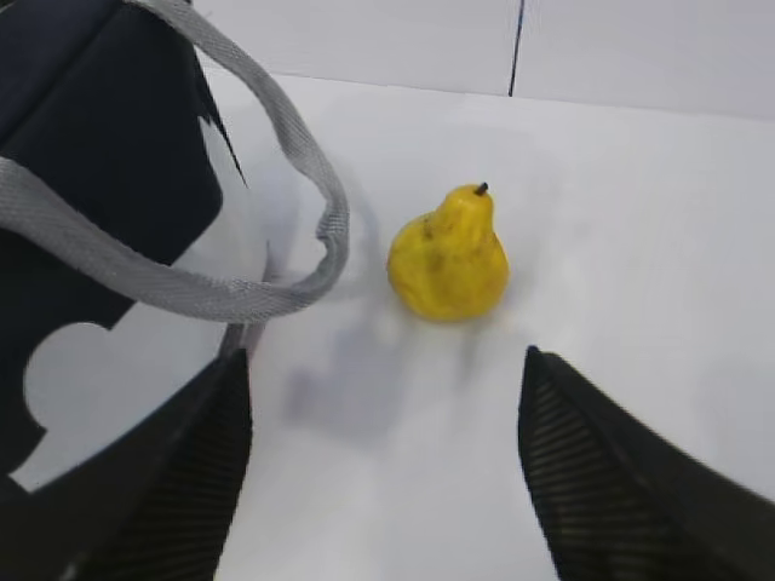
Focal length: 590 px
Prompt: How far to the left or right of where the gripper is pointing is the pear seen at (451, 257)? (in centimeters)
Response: 4.2 centimeters to the right.

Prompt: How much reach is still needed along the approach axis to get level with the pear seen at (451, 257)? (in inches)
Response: Estimated 8.2 inches.

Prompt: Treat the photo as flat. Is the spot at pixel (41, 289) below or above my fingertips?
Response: The spot at pixel (41, 289) appears above the fingertips in the photo.

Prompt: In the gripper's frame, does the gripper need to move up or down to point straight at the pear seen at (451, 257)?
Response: It's down.

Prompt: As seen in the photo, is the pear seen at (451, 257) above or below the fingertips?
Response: In the photo, the pear seen at (451, 257) is above the fingertips.

